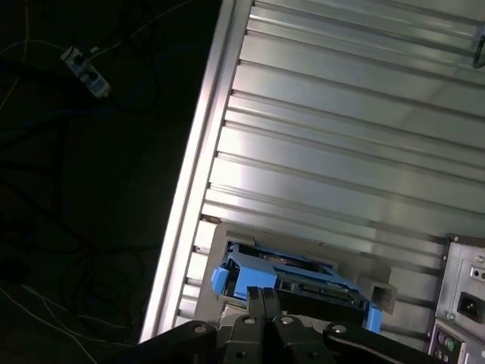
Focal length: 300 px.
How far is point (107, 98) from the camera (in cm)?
120.2
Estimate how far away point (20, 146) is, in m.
1.185
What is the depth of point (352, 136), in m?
0.372
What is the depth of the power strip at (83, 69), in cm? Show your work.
Physical size ~ 24.2 cm
Endpoints: (66, 50), (107, 96)
Size in pixels = sqrt((107 - 66)**2 + (96 - 50)**2) = 62 px
Distance = focal length * physical size / size in pixels = 300 * 24.2 / 62 = 117.1 cm
